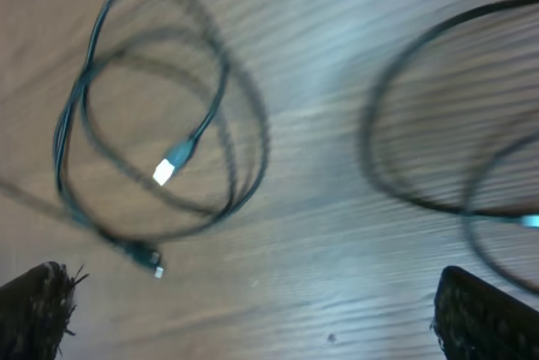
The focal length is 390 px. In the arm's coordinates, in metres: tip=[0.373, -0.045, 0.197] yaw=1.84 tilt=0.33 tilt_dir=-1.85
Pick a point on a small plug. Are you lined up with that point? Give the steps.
Small plug: pixel (179, 154)
Spot straight below the gripper: (339, 120)
Offset right in the picture ~ -0.132 m
Offset up in the picture ~ -0.038 m
Picture right, in the arm's axes = (cos(yaw), sin(yaw)) = (cos(1.84), sin(1.84)) = (-0.266, 0.964)
Picture up, in the arm's axes = (-sin(yaw), cos(yaw)) = (-0.964, -0.266)
Move = offset right * picture right + offset up * picture up = -0.132 * (-0.266, 0.964) + (-0.038) * (-0.964, -0.266) = (0.072, -0.117) m
Goal = tip + move = (0.373, -0.045) + (0.072, -0.117) = (0.445, -0.162) m
Length of the move = sqrt(0.072**2 + (-0.117)**2) = 0.137 m
Lined up (within 0.02 m)? 0.137 >= 0.02, so no
